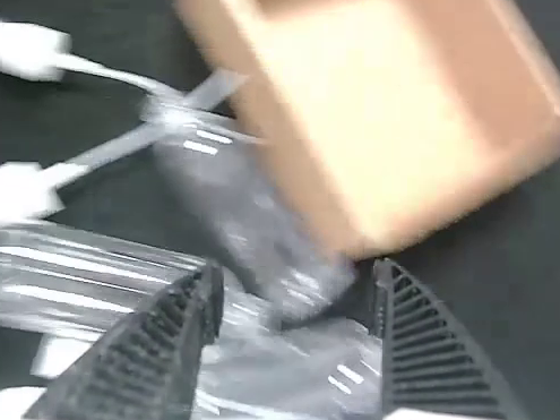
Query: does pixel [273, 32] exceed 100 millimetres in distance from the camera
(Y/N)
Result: Y.
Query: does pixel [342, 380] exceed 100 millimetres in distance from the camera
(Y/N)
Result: Y.
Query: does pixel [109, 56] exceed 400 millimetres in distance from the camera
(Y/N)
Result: N.
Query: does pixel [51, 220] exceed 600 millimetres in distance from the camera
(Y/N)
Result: N.
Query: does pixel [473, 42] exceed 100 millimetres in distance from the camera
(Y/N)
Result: Y.
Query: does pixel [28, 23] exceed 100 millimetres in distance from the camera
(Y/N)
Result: Y.
